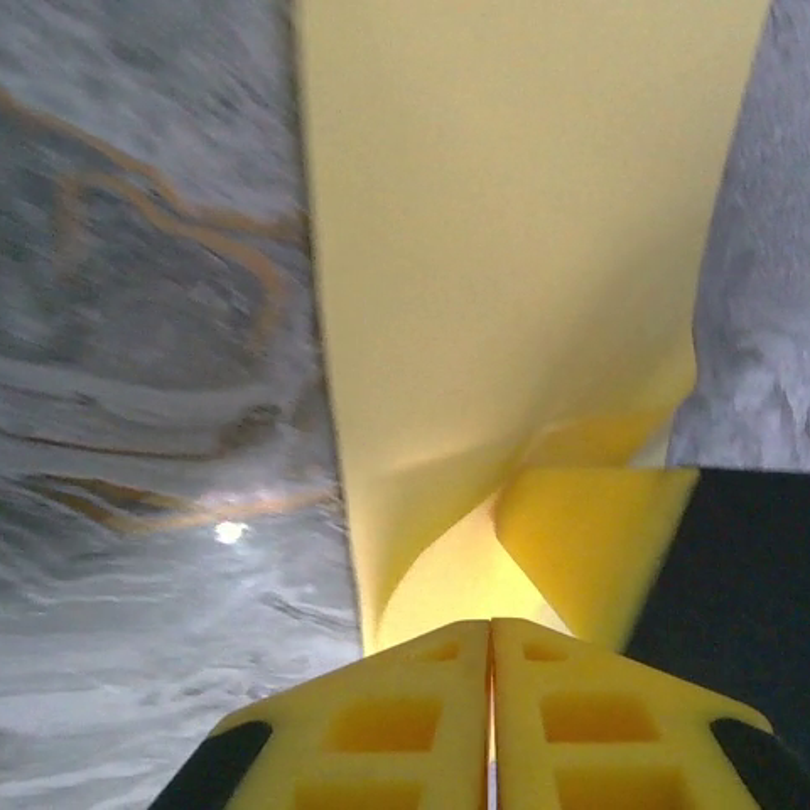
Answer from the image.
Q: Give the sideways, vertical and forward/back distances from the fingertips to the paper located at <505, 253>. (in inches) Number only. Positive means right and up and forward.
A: [0.1, 1.8, 1.8]
